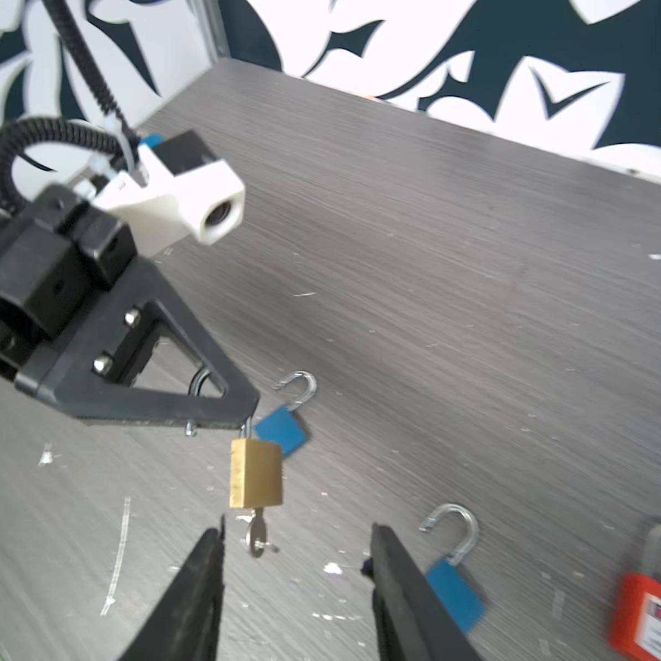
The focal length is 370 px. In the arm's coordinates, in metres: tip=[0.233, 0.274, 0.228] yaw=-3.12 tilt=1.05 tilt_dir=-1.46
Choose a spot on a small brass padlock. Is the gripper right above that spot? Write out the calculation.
Small brass padlock: at (257, 474)
Spot straight below the gripper: (343, 576)
Offset right in the image ≈ -0.026 m
Offset up in the image ≈ 0.032 m
Image right, in the arm's axes = (cos(yaw), sin(yaw)) = (cos(-3.12), sin(-3.12)) = (-1.000, -0.022)
Image up, in the arm's axes = (-sin(yaw), cos(yaw)) = (0.022, -1.000)
Move = offset right × image right + offset up × image up = -0.026 × (-1.000, -0.022) + 0.032 × (0.022, -1.000) = (0.027, -0.031) m
Goal = tip + move = (0.233, 0.274) + (0.027, -0.031) = (0.260, 0.243) m
Distance to move = √(0.027² + (-0.031)²) = 0.041 m
Lined up (within 0.02 m)? 0.041 ≥ 0.02, so no
